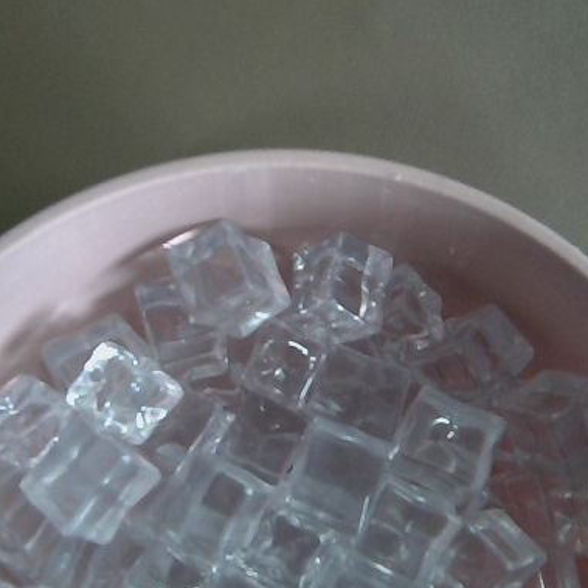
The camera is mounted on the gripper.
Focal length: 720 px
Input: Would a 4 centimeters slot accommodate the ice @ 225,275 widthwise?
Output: yes
